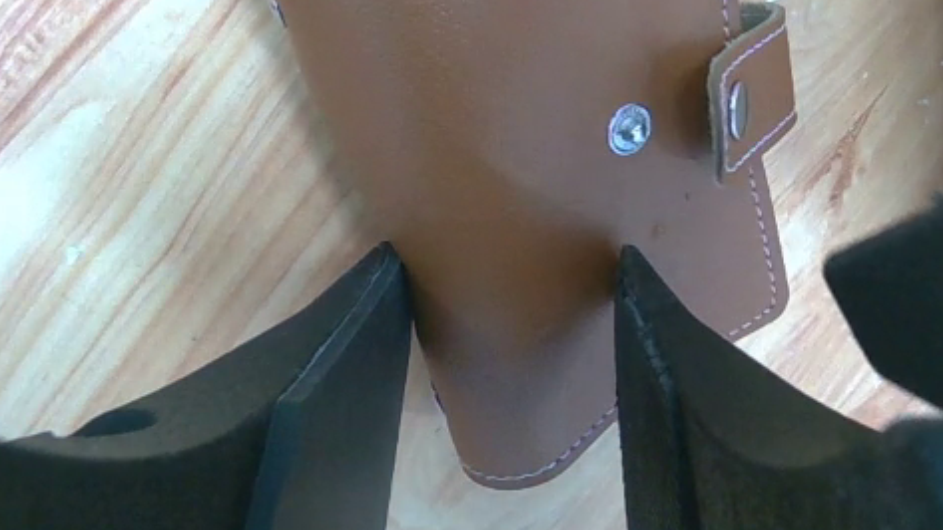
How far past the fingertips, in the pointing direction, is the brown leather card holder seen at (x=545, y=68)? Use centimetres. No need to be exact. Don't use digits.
one centimetre

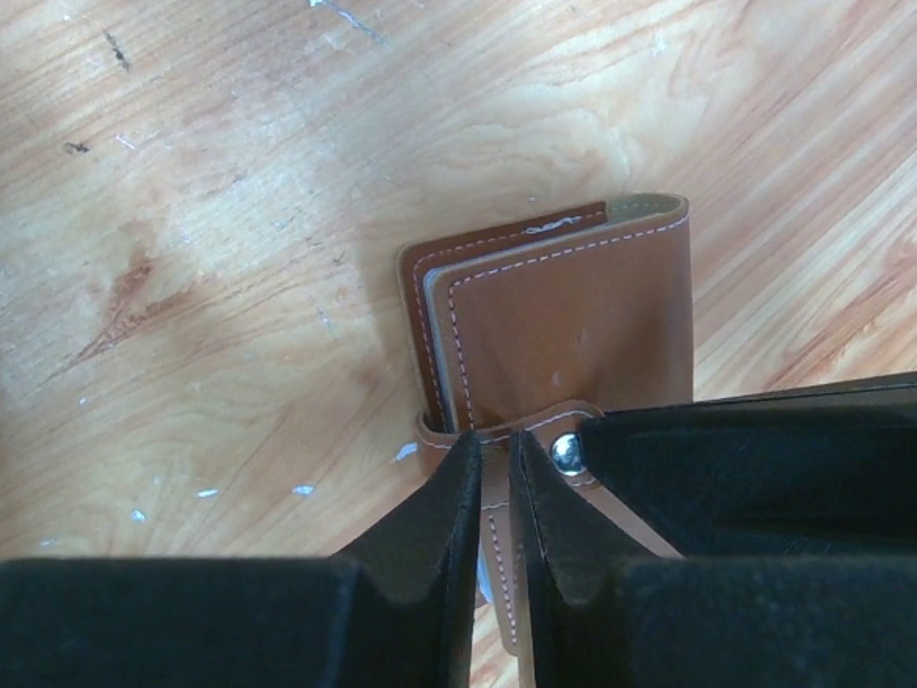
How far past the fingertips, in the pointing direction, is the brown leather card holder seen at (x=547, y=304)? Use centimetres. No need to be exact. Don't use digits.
three centimetres

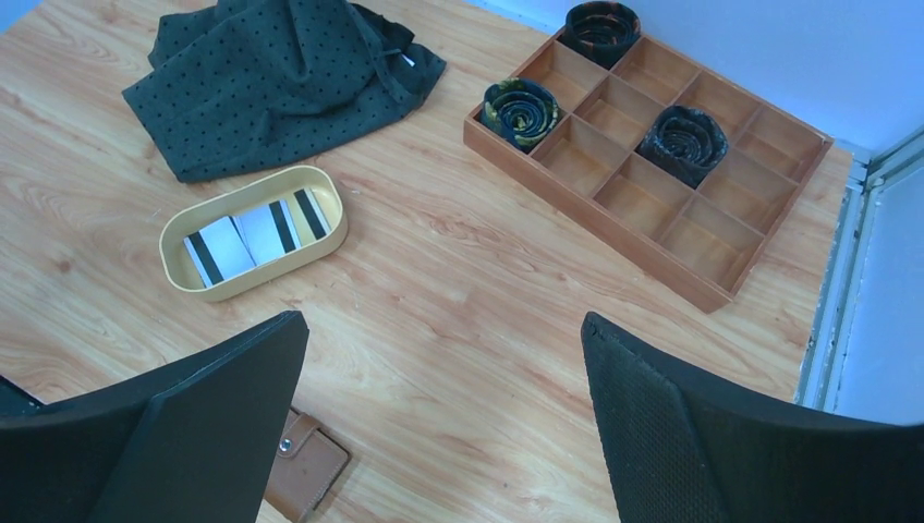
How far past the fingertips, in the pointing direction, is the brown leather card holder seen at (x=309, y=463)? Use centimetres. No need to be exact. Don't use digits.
five centimetres

